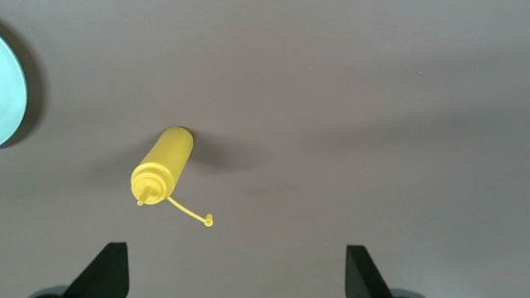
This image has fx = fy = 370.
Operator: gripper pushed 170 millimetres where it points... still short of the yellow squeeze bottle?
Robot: Yes
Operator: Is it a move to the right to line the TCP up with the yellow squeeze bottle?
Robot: No
